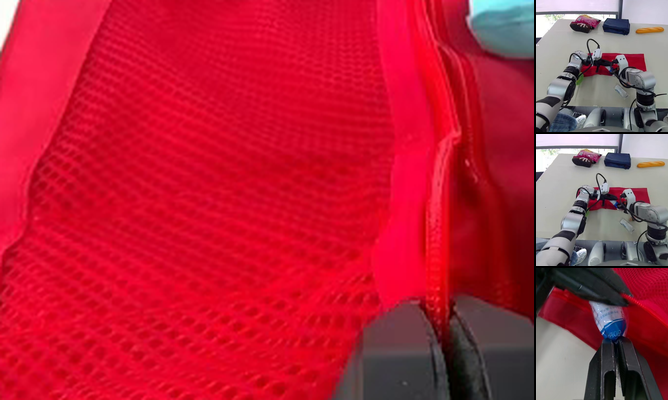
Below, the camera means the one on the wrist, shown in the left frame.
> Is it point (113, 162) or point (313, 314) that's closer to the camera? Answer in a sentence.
The nearer one is point (313, 314).
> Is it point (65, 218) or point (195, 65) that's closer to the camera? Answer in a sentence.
The nearer one is point (65, 218).
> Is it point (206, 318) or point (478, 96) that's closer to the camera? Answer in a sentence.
The nearer one is point (206, 318).
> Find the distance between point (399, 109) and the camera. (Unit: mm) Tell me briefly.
Somewhere near 190 mm.
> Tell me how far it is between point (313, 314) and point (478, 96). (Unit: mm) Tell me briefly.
roughly 73 mm
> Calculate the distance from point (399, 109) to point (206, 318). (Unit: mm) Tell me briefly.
~73 mm
